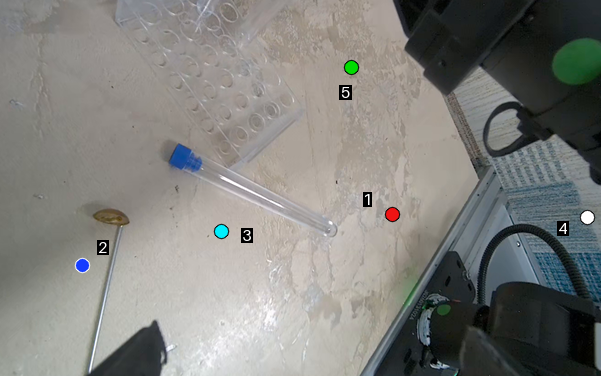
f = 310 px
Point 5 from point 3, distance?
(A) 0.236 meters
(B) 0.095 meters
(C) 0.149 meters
(A)
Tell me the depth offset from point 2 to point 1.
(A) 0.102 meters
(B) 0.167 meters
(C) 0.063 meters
(B)
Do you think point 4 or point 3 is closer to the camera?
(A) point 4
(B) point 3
(B)
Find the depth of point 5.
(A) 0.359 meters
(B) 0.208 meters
(A)
